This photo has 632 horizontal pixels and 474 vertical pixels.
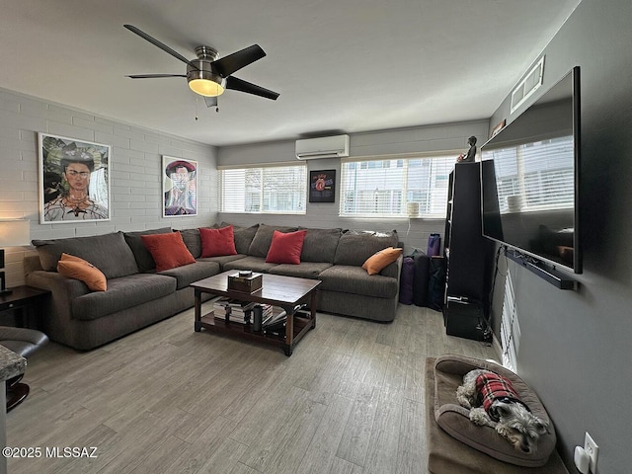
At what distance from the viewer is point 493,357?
8.16ft

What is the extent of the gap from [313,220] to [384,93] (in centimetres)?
230

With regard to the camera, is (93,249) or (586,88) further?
(93,249)

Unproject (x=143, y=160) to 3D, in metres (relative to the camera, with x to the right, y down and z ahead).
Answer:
(-2.42, -1.07, 3.95)

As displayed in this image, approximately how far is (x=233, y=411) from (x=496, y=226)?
220 cm

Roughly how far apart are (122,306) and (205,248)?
1.75 m

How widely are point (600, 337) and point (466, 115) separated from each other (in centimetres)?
292

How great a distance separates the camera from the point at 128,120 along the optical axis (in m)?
3.62

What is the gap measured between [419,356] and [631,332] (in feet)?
5.37

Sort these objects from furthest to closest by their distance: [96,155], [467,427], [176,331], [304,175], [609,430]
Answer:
[304,175], [96,155], [176,331], [467,427], [609,430]

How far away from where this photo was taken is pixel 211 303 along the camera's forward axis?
3.66 metres

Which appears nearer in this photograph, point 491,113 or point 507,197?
point 507,197

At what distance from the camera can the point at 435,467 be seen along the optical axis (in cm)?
124

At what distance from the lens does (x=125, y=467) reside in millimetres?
1365

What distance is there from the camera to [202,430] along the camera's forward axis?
1608mm

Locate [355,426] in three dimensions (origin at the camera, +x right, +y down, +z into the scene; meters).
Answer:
(0.24, 1.12, 1.67)

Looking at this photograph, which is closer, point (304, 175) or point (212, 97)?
point (212, 97)

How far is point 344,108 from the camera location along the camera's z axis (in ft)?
10.3

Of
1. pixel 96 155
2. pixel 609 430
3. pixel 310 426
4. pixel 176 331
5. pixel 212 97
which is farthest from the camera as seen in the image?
pixel 96 155

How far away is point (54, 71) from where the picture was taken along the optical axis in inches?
90.4

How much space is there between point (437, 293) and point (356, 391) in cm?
199

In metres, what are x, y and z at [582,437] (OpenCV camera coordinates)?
(1.13, 0.86, 1.20)

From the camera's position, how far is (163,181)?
425 centimetres
